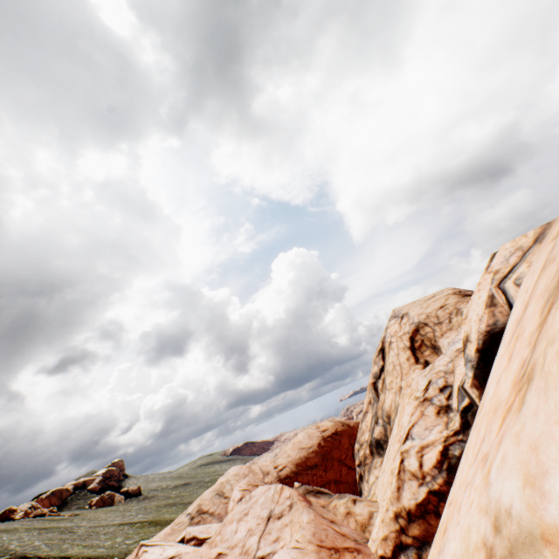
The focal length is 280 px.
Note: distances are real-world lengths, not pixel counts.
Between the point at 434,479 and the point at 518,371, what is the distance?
10346mm

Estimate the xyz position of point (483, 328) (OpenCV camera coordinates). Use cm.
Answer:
(536, 130, 734)

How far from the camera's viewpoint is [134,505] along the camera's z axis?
75625 millimetres

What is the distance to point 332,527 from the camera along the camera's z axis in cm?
1117

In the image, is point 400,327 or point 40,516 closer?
point 400,327

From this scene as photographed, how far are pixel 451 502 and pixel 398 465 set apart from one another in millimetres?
9250

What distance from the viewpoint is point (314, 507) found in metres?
12.9

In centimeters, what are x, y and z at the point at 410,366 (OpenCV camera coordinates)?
(753, 501, 1612)

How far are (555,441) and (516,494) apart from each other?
0.35 m

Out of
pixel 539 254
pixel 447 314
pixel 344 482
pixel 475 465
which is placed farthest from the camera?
pixel 344 482

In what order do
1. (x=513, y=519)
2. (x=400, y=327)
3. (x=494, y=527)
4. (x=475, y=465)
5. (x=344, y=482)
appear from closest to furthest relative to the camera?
1. (x=513, y=519)
2. (x=494, y=527)
3. (x=475, y=465)
4. (x=400, y=327)
5. (x=344, y=482)

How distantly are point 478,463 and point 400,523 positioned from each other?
414 inches

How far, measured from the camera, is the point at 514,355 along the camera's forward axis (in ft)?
7.66

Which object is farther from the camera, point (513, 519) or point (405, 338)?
point (405, 338)

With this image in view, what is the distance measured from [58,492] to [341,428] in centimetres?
9708

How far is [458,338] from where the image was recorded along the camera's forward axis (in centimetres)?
1329

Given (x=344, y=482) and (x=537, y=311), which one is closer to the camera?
(x=537, y=311)

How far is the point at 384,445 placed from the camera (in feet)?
57.2

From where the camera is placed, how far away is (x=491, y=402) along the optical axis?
2.75 meters

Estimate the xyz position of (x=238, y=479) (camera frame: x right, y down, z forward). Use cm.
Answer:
(-366, 1761, 2466)

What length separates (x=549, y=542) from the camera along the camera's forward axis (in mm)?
989

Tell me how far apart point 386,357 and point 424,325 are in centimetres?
400

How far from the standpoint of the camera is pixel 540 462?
110 cm
